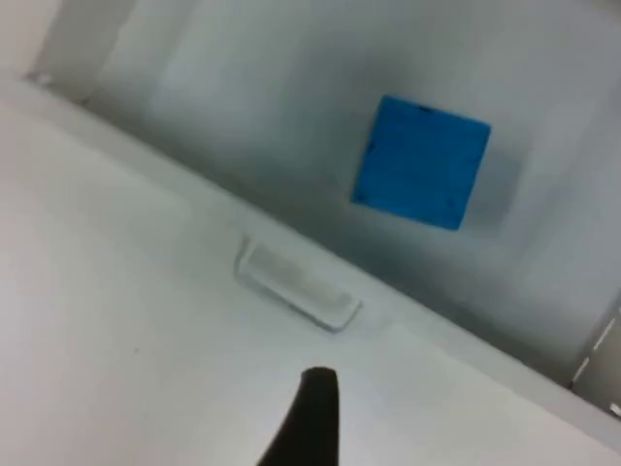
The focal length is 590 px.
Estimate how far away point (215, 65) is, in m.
0.32
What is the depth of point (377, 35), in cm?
32.5
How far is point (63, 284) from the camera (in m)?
0.32
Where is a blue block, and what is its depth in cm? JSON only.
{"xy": [423, 155], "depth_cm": 26.8}
